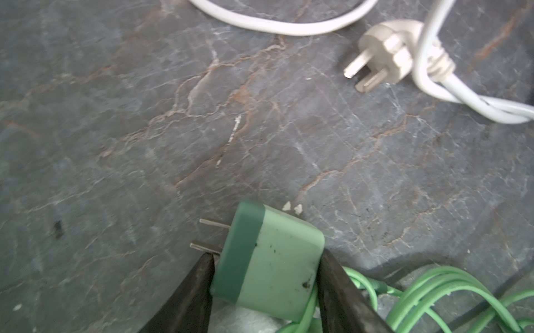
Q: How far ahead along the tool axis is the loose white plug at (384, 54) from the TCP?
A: 60 mm
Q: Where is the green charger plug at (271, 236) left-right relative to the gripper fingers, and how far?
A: Right by 3 mm
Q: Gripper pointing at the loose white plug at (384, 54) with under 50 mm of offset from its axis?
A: No
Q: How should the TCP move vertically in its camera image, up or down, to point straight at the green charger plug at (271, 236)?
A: Up
